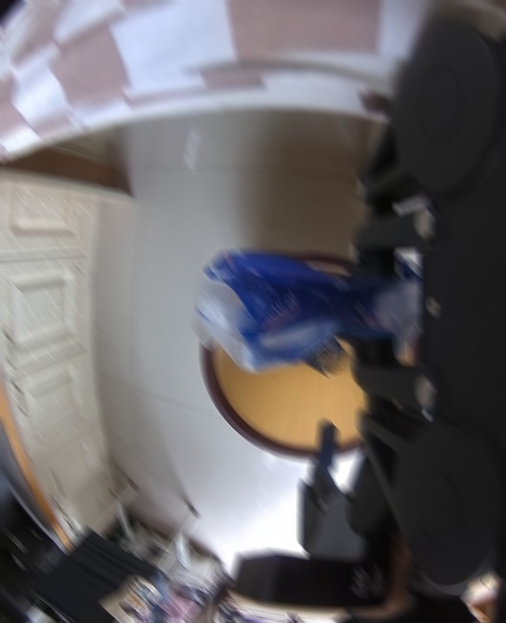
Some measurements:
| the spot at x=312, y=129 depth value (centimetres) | 71 |
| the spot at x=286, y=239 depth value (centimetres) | 78 |
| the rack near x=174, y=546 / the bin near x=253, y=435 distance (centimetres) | 104 |
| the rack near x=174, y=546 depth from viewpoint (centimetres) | 83 |
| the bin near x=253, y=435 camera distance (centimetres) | 33 |
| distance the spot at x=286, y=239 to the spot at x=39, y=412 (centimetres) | 98 |
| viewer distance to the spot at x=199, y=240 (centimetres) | 83 |
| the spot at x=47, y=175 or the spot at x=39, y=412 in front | spot at x=47, y=175 |
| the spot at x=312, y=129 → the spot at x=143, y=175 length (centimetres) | 56 |
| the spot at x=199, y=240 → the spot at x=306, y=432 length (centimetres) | 65 |
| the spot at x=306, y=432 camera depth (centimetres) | 35 |
